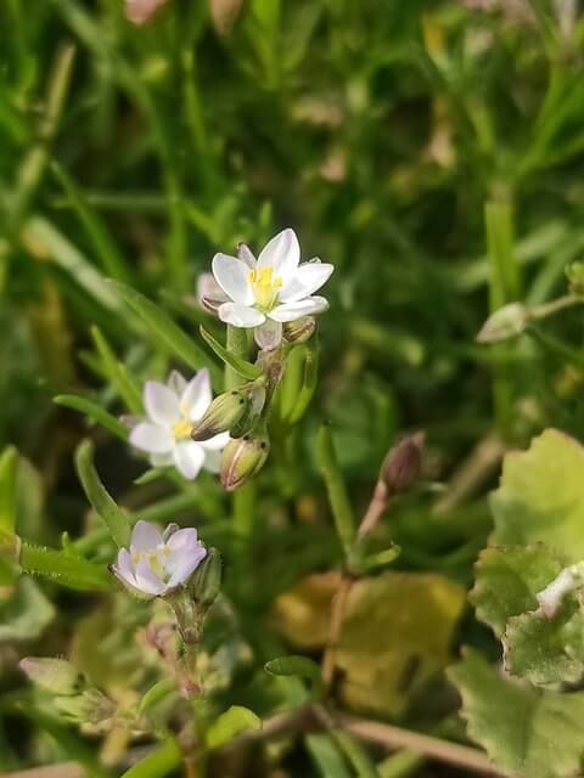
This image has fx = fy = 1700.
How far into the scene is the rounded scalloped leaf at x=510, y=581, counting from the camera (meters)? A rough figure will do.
0.15 m

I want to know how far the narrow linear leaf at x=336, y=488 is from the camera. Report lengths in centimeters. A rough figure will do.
15 cm

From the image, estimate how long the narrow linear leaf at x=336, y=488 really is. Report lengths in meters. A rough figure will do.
0.01 m

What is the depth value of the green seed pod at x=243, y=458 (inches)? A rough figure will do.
5 in

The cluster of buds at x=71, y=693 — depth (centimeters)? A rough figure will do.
14 cm

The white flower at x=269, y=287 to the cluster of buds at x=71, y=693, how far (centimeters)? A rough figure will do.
4 cm

